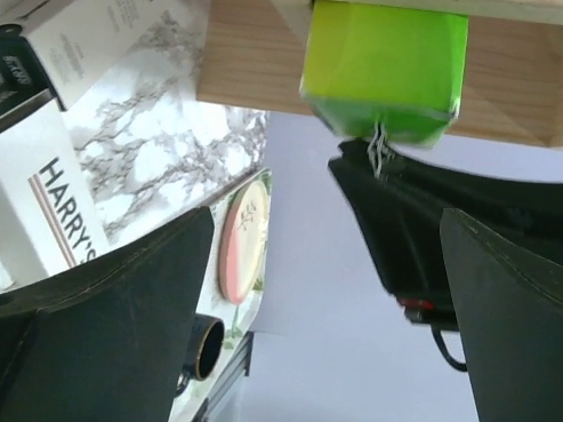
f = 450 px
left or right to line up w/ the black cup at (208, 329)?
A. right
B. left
B.
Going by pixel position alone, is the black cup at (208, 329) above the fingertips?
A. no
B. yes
A.
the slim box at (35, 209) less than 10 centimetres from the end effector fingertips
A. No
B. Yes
A.
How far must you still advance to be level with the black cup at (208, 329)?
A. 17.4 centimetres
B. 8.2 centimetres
B.
